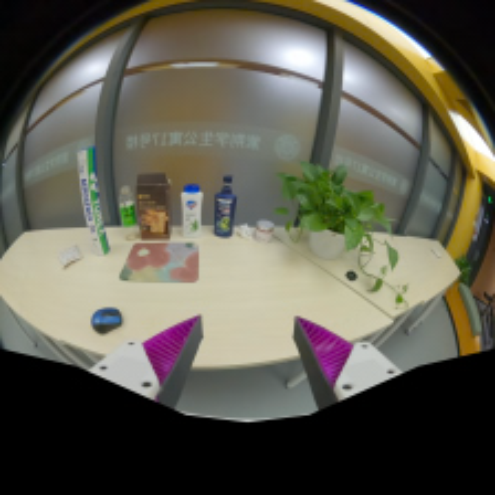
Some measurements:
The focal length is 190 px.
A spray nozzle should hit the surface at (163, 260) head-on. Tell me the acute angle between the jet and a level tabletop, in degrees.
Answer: 89
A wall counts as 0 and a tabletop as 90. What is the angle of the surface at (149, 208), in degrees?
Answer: 0
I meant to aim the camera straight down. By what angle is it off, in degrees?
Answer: 57
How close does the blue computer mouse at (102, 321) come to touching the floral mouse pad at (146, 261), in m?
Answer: 0.130
